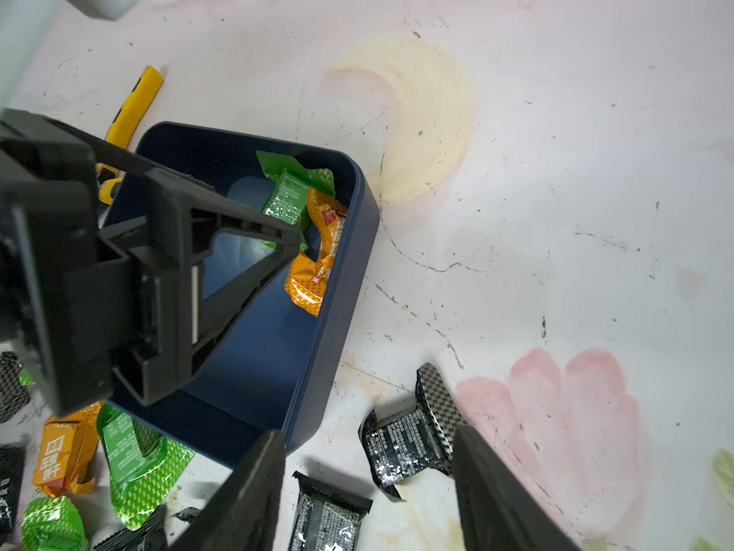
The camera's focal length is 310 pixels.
how far the black packet near 405,444 from the green packet near 291,190 Answer: 18.6 centimeters
Could you estimate how far the green packet near 291,190 is from the camera? Answer: 24.0 centimeters
In terms of depth, which comes first from the camera: the surface at 582,273 or the surface at 96,41? Answer: the surface at 582,273
Work out how far the surface at 313,103 is from the camera's viewpoint. Answer: 27.9 centimeters
The black packet near 405,444 — depth? Answer: 19.3 centimeters
Tell me if the surface at 494,272 is beyond 13 centimeters from the camera. Write 1 for yes and 0 for no. Answer: 1
Does the surface at 507,242 lie beyond 50 centimeters of the camera? Write 1 for yes and 0 for no. Answer: 0
